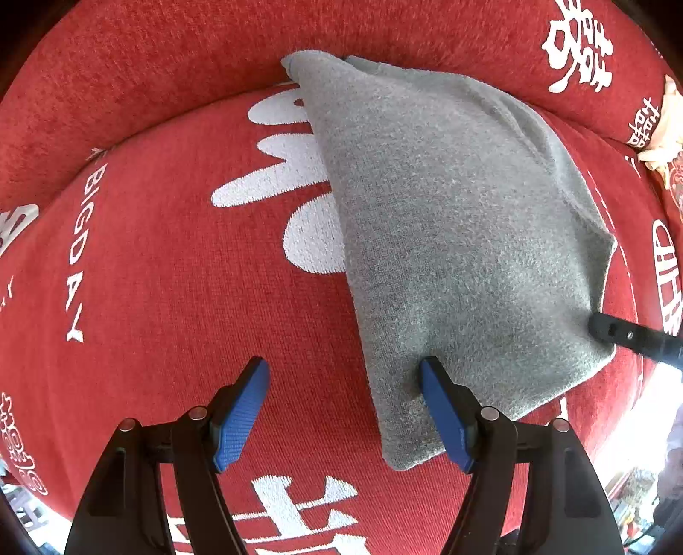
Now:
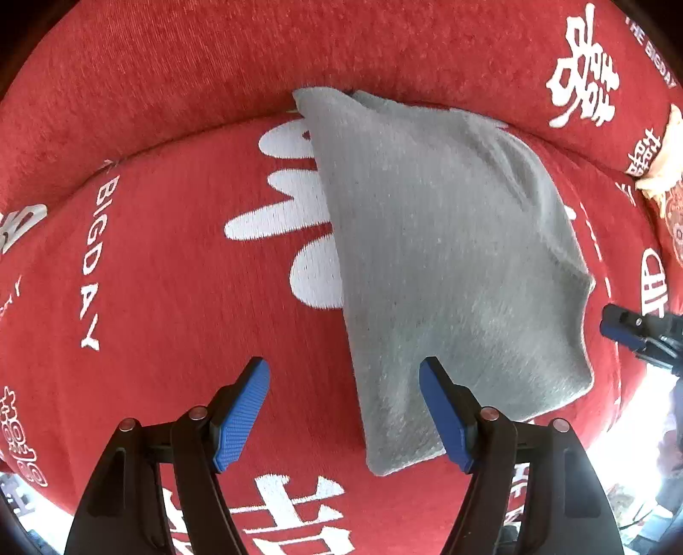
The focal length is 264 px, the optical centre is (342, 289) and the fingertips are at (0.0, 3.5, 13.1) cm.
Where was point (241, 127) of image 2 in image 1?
[230, 102]
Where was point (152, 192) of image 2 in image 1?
[138, 173]
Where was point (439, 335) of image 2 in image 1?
[463, 290]
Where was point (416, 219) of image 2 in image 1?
[425, 159]
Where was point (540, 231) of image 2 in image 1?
[557, 185]
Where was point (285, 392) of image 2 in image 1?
[283, 378]
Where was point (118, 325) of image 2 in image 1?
[101, 313]
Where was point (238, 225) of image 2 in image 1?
[226, 192]
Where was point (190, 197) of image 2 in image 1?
[177, 172]
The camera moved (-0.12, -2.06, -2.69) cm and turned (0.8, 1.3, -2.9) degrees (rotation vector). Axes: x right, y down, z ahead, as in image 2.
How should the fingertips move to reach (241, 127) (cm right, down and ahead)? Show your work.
Same point in image 1: (230, 102)
Lens distortion: too large to triangulate
Depth ≈ 22.5 cm
Right of the camera ≈ -10.7 cm
Down from the camera ≈ -17.1 cm
From the fingertips = (right, down, depth) - fingertips = (-10.7, -17.1, 22.5) - (0.0, 3.5, 13.1) = (-10.7, -20.6, 9.4) cm
Would the fingertips close on that exact spot? no
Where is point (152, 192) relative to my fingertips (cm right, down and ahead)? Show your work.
Same point in image 1: (138, 173)
Lens distortion: too large to triangulate
Depth ≈ 20.2 cm
Right of the camera ≈ -19.4 cm
Down from the camera ≈ -9.9 cm
From the fingertips = (right, down, depth) - fingertips = (-19.4, -9.9, 20.2) - (0.0, 3.5, 13.1) = (-19.4, -13.4, 7.1) cm
Would the fingertips close on that exact spot? no
